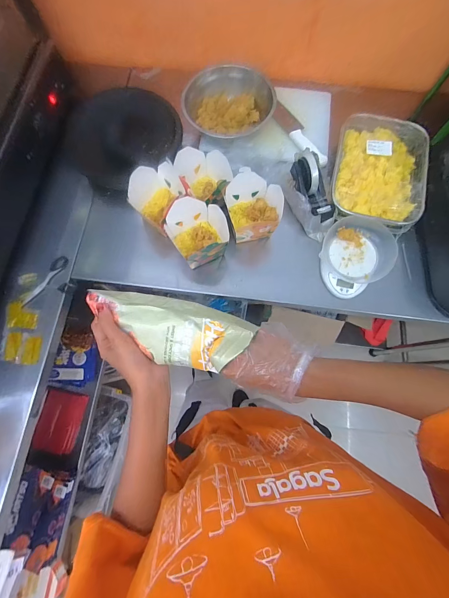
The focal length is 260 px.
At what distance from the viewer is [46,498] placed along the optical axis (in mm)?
762

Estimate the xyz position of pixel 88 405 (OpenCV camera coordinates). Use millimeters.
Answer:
(-473, 369, 914)

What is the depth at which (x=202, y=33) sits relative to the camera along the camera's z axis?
74.5 centimetres

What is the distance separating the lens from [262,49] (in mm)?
755

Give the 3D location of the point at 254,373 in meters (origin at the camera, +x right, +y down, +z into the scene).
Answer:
(0.034, 0.083, 0.291)

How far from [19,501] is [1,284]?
24.97 inches

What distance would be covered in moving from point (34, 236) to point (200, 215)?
1.543ft

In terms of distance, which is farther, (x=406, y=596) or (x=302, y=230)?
(x=302, y=230)

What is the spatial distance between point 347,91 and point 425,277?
2.093ft

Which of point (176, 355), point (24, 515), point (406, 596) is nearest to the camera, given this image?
point (406, 596)

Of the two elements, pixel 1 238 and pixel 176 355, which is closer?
pixel 176 355

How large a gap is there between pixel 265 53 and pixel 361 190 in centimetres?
51.2

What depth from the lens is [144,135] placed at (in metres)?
0.695

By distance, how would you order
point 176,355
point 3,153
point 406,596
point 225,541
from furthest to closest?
point 3,153 → point 176,355 → point 225,541 → point 406,596

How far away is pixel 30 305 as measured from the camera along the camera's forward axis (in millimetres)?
630

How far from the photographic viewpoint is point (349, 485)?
245mm

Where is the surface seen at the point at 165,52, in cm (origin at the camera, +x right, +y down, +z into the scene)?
(-17.7, -74.0, 79.2)

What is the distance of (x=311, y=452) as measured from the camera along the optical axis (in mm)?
291

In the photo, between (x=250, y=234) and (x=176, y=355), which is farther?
(x=250, y=234)

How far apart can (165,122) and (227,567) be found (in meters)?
0.842

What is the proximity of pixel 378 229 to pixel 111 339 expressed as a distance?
59.4 cm

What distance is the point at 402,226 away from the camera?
2.037ft

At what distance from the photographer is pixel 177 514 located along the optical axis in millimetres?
242
